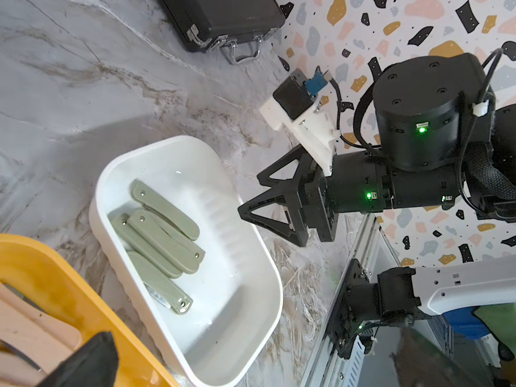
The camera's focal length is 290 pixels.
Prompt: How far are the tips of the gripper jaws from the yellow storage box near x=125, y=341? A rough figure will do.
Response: Approx. 188 mm

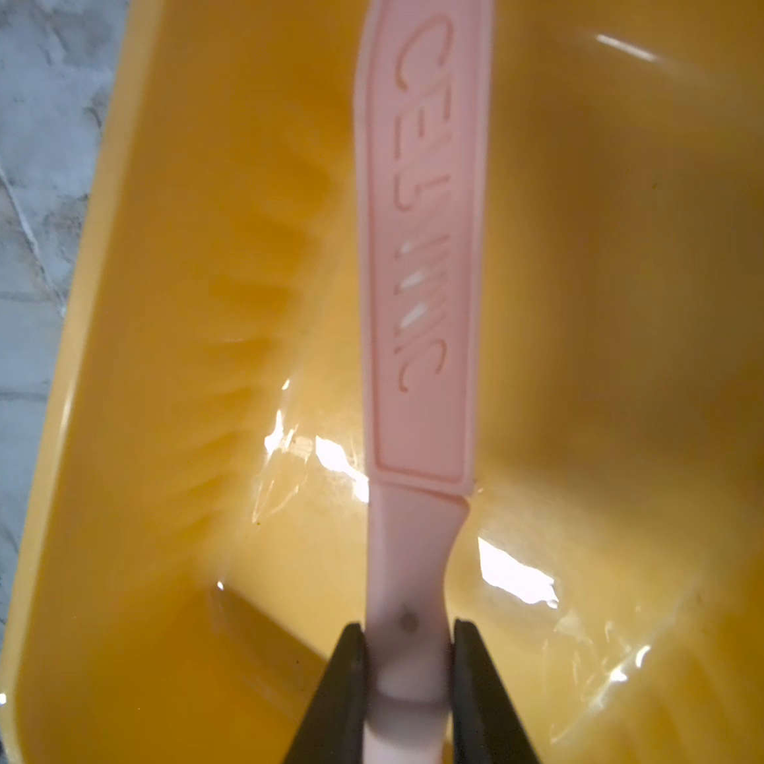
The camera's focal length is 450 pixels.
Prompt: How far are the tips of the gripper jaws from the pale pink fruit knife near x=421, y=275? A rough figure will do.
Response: Approx. 73 mm

